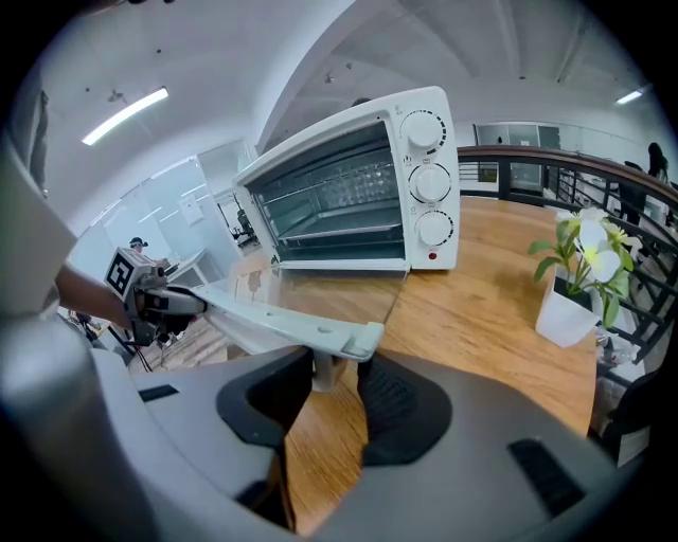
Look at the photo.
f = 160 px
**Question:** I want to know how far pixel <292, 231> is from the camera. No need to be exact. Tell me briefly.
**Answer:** The z-distance from the camera to pixel <292, 231> is 17 in.

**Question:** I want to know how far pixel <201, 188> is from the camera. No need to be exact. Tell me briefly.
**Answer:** The z-distance from the camera to pixel <201, 188> is 85 in.

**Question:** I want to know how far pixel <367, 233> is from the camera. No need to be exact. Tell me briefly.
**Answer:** The z-distance from the camera to pixel <367, 233> is 13 in.

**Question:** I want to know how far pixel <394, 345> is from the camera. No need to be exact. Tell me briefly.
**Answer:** The z-distance from the camera to pixel <394, 345> is 7 in.

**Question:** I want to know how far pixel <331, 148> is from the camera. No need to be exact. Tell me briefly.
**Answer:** The z-distance from the camera to pixel <331, 148> is 9 in.

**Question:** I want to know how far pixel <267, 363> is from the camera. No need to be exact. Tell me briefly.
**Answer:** The z-distance from the camera to pixel <267, 363> is 3 in.

